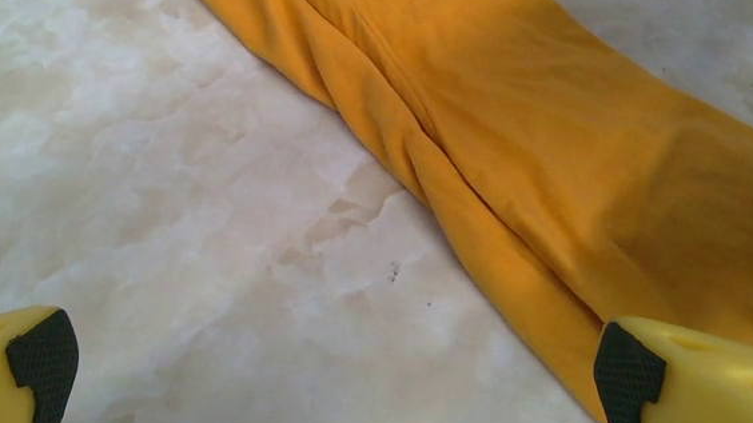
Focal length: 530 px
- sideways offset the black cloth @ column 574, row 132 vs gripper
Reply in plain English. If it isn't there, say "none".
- none
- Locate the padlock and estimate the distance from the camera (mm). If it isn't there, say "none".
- none
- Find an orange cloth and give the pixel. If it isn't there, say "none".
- column 449, row 50
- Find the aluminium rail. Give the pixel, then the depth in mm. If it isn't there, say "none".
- none
